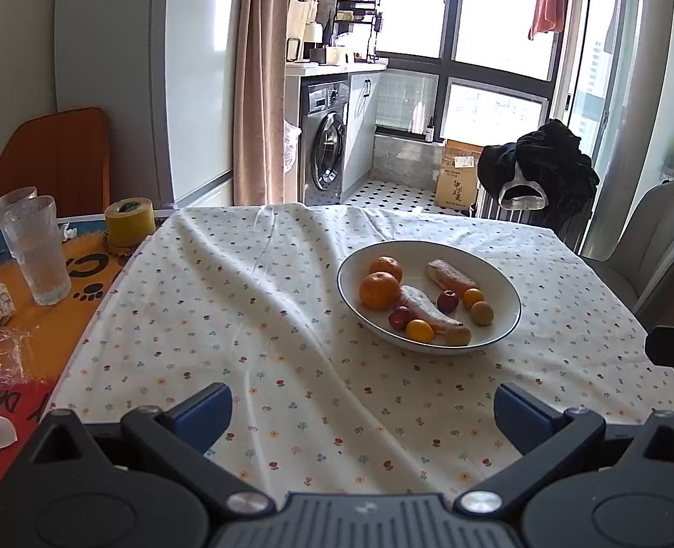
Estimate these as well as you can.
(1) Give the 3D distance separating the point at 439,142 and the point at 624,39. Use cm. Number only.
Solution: 179.7
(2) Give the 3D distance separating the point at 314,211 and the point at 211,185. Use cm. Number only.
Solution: 73.9
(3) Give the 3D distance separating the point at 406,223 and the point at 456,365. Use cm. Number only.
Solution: 33.6
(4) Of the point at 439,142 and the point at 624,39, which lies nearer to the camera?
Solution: point at 624,39
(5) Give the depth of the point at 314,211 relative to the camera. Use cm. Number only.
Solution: 65.4
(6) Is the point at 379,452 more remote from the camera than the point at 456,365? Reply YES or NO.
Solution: NO
